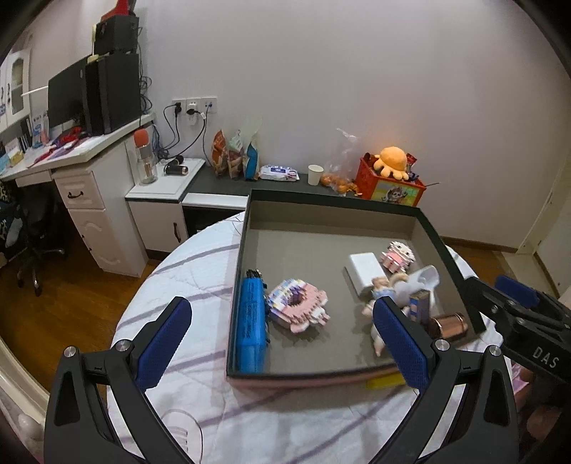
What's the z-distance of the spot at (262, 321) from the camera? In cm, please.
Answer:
Roughly 18.9 cm from the viewpoint.
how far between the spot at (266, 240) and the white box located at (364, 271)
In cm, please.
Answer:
Somewhere around 13.7 cm.
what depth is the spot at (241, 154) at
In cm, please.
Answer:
98.2 cm, roughly.
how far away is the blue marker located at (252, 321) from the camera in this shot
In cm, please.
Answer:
Roughly 18.6 cm.
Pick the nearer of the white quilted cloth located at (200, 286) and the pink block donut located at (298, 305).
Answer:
I'd say the pink block donut.
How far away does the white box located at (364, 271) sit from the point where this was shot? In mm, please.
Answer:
Depth: 248 mm.
